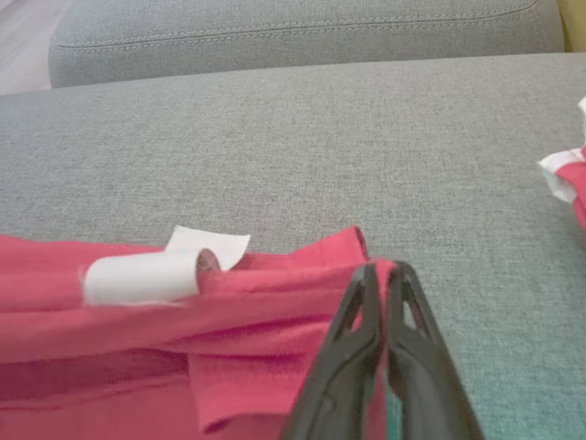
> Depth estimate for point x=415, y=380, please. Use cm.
I'd estimate 6.6 centimeters.
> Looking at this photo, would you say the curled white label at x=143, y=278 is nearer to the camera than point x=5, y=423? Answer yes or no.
Yes
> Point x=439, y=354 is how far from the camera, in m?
Point x=439, y=354 sits about 0.070 meters away.
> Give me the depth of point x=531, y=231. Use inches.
I'd say 5.9 inches.
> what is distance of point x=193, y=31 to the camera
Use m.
About 0.437 meters from the camera.
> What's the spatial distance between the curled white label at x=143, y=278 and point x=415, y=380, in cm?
It's about 7.4 centimeters.
